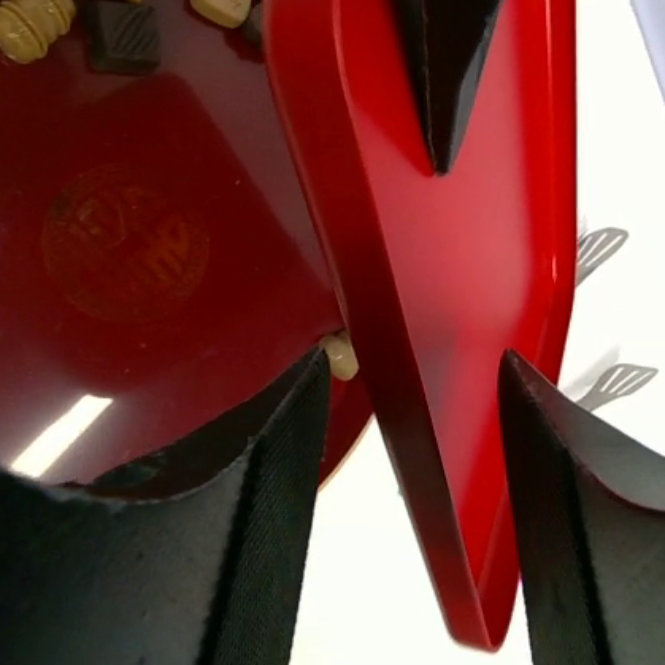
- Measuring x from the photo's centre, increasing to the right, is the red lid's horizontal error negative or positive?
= positive
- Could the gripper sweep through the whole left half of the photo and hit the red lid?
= no
